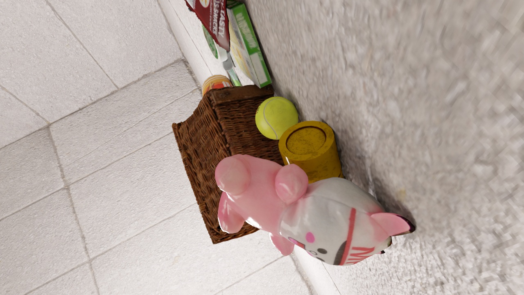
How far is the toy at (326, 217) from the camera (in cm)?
43.2
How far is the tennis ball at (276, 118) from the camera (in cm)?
57.2
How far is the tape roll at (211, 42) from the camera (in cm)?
76.6
